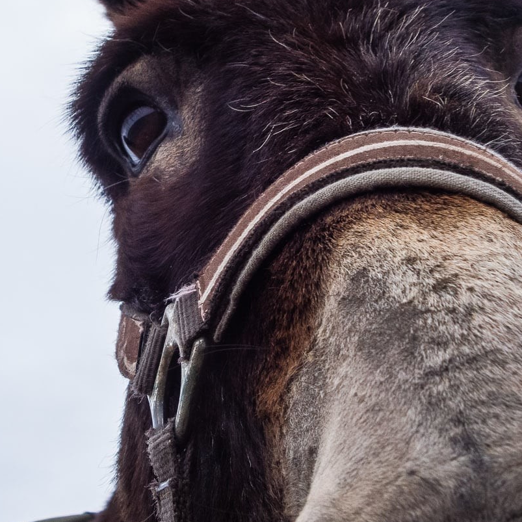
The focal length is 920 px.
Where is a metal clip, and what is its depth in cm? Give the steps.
Pixel: (186, 376)
Endpoints: (173, 305), (176, 437)
Span in the image = √((176 - 173)² + (437 - 305)²) = 132 px
True span ≈ 6.0 cm
Depth = focal length · true span / span in the image = 920 · 6.0 / 132 = 41.8 cm
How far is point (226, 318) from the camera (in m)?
0.390
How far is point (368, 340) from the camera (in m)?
0.314
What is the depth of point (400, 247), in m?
0.332
